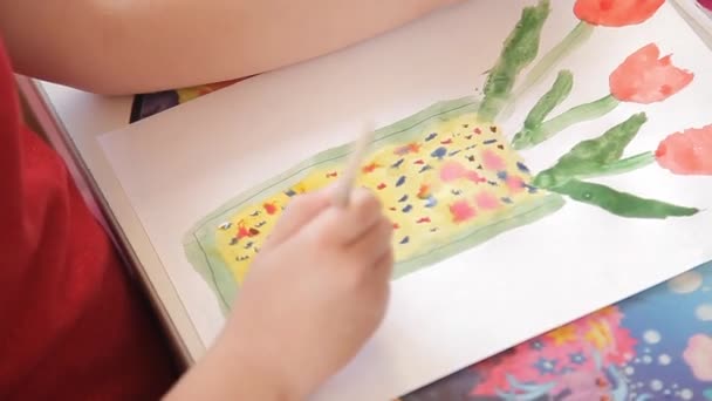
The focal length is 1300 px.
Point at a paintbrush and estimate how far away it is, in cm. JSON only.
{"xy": [353, 169], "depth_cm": 66.8}
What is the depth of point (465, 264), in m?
0.801
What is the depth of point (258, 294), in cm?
74.8
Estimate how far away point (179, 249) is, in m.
0.820
